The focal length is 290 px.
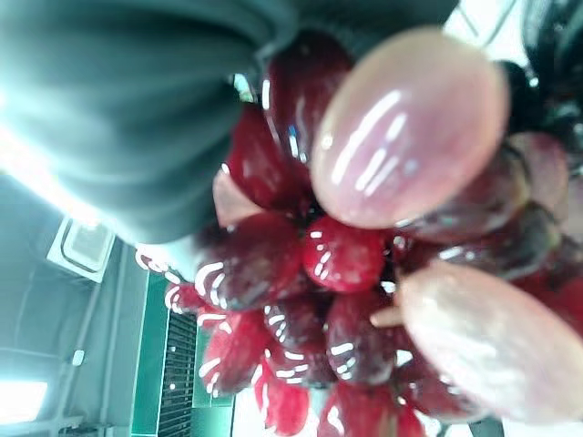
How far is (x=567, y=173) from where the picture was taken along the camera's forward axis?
0.10 metres

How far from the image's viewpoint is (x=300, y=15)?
0.224 ft

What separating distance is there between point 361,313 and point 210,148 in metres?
0.06

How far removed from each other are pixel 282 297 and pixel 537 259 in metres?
0.07

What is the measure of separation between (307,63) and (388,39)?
27 millimetres

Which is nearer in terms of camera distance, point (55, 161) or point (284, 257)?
point (55, 161)

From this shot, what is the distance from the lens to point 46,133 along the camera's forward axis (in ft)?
0.20

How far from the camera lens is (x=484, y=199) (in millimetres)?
72

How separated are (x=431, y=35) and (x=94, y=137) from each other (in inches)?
3.08

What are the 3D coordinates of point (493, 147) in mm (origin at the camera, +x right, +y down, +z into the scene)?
(57, -23, 77)

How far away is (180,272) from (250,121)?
2.24 inches

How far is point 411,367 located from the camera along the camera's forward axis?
3.50 inches

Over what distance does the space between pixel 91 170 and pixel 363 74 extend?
0.06 meters

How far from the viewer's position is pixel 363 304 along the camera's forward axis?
86 millimetres

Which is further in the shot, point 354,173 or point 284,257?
point 284,257

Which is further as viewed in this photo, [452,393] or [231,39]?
[452,393]

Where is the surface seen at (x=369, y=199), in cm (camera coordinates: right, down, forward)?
(2.1, -0.8, 6.7)

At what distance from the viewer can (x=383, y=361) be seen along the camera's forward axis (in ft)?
0.27

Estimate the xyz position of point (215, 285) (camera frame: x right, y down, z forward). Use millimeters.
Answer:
(-18, 16, 84)

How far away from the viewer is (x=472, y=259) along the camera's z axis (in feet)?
0.23

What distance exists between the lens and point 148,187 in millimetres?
74
